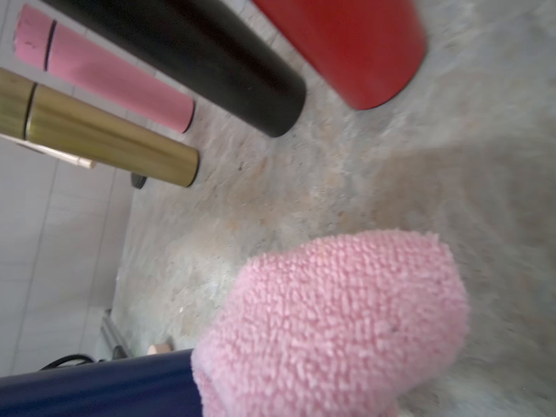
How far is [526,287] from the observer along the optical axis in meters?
0.108

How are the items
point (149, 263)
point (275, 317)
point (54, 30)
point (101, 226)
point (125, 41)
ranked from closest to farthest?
point (275, 317)
point (125, 41)
point (54, 30)
point (149, 263)
point (101, 226)

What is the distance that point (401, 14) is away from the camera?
0.138 m

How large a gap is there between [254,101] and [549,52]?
0.611 feet

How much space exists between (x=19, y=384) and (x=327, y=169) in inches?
8.20

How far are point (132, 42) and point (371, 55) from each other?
0.155 m

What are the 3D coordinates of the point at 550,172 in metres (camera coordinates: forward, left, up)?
(0.111, -0.131, 0.016)

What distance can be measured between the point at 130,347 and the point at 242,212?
16.14 inches

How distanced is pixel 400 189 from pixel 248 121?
15.5cm

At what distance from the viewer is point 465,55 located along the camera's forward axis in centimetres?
14.9

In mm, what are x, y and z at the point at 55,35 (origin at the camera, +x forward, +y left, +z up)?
(328, 294, 213)

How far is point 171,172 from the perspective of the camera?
0.378 meters

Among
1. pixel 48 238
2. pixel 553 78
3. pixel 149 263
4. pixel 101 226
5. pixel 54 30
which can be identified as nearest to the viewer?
pixel 553 78

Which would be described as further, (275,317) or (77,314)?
(77,314)

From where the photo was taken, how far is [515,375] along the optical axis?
104 mm

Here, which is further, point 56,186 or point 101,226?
point 101,226

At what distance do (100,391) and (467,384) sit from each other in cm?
17.2

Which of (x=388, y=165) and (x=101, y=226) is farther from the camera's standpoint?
(x=101, y=226)

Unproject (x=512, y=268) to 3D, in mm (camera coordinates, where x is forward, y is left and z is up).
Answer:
(113, -117, -28)

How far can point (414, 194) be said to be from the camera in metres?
0.152

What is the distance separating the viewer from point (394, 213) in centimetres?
15.8

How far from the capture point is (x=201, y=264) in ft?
1.091

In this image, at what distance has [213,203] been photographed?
1.112 feet
